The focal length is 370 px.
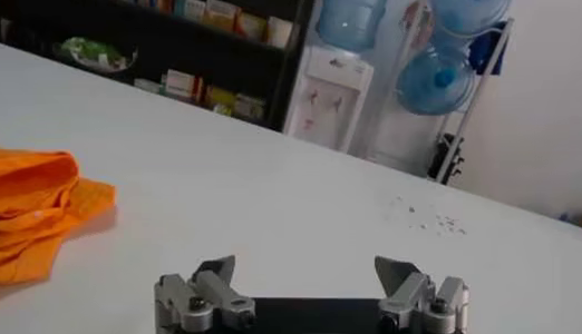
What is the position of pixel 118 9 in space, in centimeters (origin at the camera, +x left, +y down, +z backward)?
(87.6, -80.0, -188.7)

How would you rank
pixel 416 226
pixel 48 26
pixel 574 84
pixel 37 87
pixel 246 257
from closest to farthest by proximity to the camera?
pixel 246 257
pixel 416 226
pixel 37 87
pixel 574 84
pixel 48 26

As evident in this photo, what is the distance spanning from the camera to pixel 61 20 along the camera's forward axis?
1955 millimetres

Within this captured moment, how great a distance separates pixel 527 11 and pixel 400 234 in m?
1.66

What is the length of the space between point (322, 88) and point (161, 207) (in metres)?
1.25

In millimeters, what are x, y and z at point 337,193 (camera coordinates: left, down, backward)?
(-61, 35, -492)

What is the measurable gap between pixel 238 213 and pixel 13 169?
19.3 cm

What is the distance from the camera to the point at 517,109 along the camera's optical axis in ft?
5.77

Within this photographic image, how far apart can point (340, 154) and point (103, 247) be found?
436 mm

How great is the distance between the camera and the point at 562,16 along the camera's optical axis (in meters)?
1.60

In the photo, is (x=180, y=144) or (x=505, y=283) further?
(x=180, y=144)

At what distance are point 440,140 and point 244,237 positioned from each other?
166.4 centimetres

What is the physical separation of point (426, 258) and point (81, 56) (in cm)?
189.5

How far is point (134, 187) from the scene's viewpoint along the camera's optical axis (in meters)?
0.37

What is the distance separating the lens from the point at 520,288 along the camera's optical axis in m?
0.40

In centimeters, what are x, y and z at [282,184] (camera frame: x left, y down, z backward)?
(1.1, 2.2, -47.2)

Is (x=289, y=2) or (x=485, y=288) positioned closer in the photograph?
(x=485, y=288)

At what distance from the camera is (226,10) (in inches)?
68.24

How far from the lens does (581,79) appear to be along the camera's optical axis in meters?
1.67

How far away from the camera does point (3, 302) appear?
21.9cm

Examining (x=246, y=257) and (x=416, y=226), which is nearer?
(x=246, y=257)

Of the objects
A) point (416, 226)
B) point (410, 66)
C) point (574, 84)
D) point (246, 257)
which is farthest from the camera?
point (574, 84)

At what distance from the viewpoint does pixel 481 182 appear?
1910 millimetres
